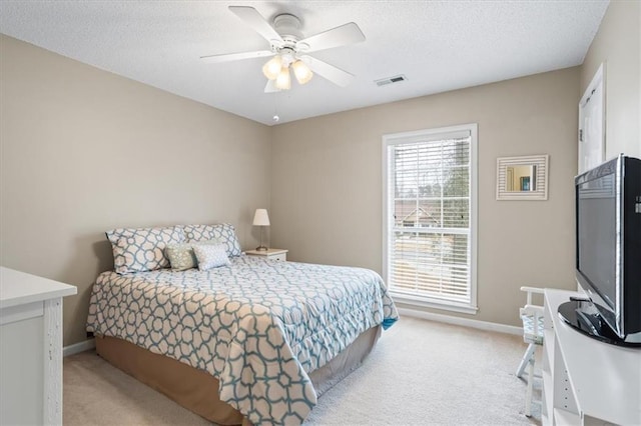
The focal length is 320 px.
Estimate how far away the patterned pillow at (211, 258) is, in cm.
310.7
